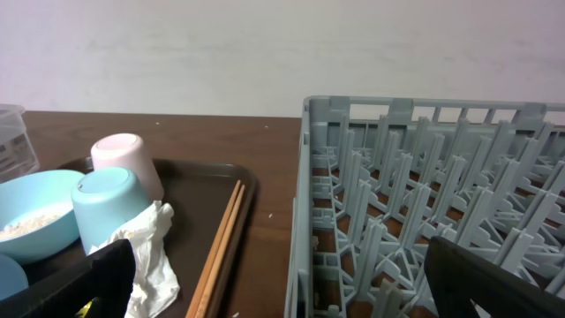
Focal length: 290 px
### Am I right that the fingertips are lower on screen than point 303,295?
No.

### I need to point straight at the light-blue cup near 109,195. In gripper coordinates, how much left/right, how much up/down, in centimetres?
Left 15.0 cm / down 6.2 cm.

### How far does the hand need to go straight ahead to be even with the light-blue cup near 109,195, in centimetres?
About 14.0 cm.

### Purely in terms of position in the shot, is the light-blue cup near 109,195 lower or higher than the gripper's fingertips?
Higher.

